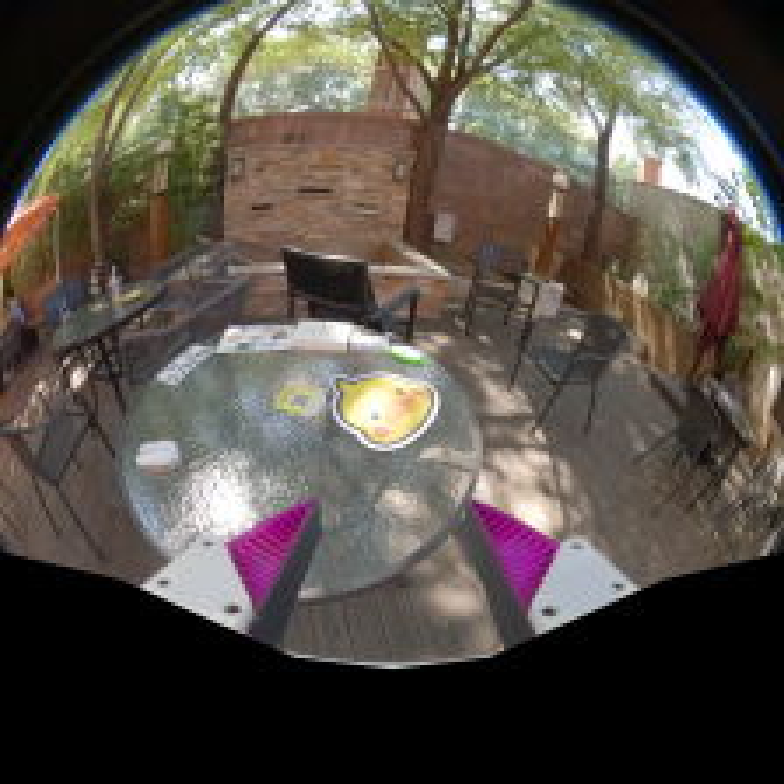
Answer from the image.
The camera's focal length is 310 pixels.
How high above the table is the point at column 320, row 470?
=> about 0.0 centimeters
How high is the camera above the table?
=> about 41.3 centimeters
